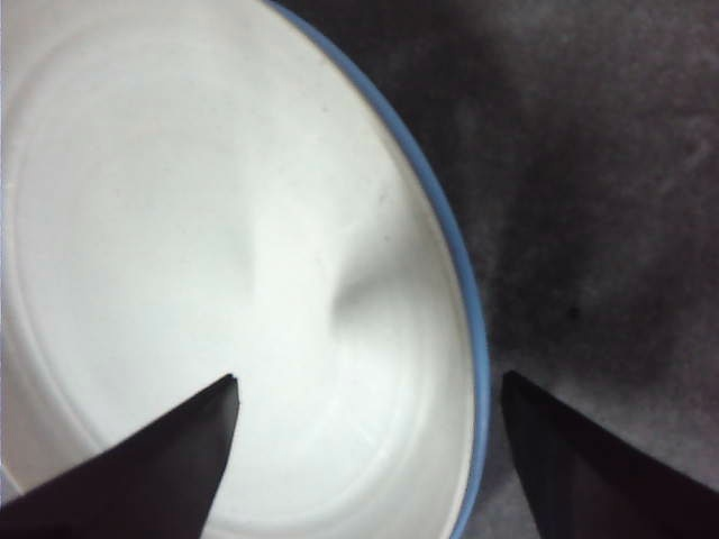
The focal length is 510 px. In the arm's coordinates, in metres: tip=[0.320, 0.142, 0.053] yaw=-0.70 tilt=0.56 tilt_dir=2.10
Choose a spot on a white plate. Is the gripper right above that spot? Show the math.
White plate: pixel (218, 212)
Where the gripper would land: (403, 367)
Offset right in the image ≈ -0.061 m
Offset up in the image ≈ 0.039 m
Image right, in the arm's axes = (cos(yaw), sin(yaw)) = (cos(-0.70), sin(-0.70)) = (0.765, -0.644)
Image up, in the arm's axes = (-sin(yaw), cos(yaw)) = (0.644, 0.765)
Move = offset right * image right + offset up * image up = -0.061 * (0.765, -0.644) + 0.039 * (0.644, 0.765) = (-0.022, 0.069) m
New position = tip + move = (0.320, 0.142) + (-0.022, 0.069) = (0.298, 0.211) m
Distance to move = sqrt((-0.022)^2 + 0.069^2) = 0.072 m
Lined up (within 0.02 m)? 0.072 >= 0.02, so no
